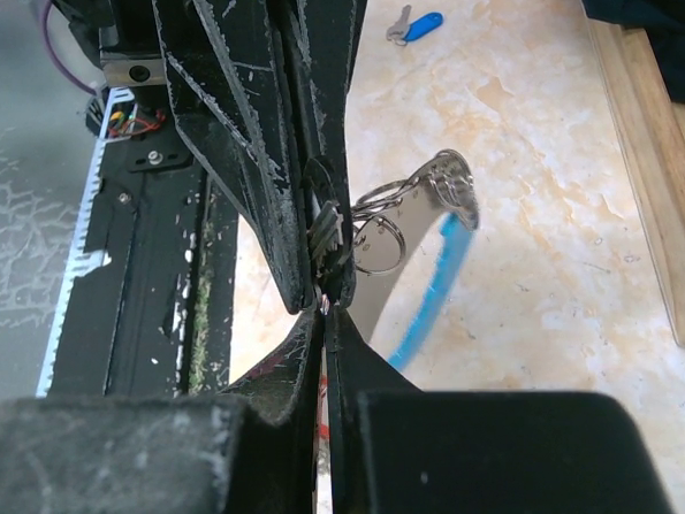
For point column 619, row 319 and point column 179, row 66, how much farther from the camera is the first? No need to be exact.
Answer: Around 0.19 meters
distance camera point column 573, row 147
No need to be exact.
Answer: Around 0.38 meters
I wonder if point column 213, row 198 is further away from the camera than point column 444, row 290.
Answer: Yes
